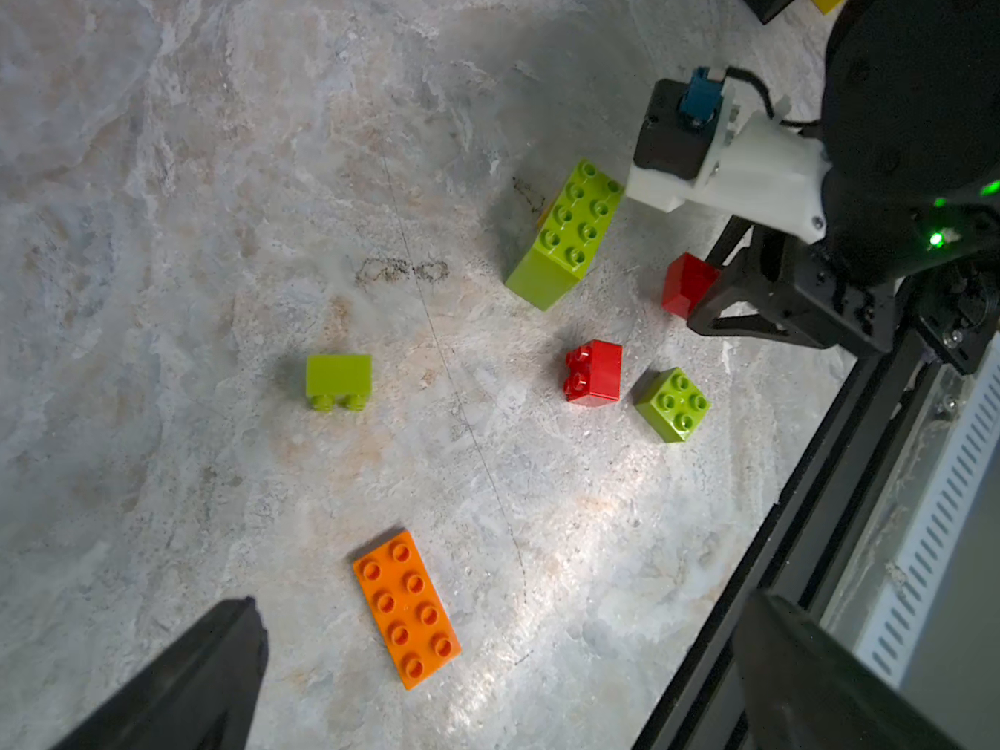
Q: If motion from the small red studded plastic brick at pixel <593, 365>'s position to the orange brick at pixel <390, 572>'s position continued one more equal step, would it end up to the left or right of the orange brick at pixel <390, 572>? Format: JSON
A: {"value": "left"}
Q: Turn the picture a full 360 degrees. Is the orange brick at pixel <390, 572> now to the right or left of the small red studded plastic brick at pixel <593, 365>? Format: JSON
A: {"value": "left"}
Q: Suppose the small lime brick at pixel <672, 405> gets nudged to the left in the picture; would it end up more centred? Format: JSON
A: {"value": "yes"}
Q: In top-left-origin pixel coordinates, would checking whether the y of the small red studded plastic brick at pixel <593, 365> exceeds the y of the orange brick at pixel <390, 572> return true? Format: JSON
A: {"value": "no"}
Q: Which side edge of the image is the small lime brick at pixel <672, 405> close to, right or left? Format: JSON
A: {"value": "right"}
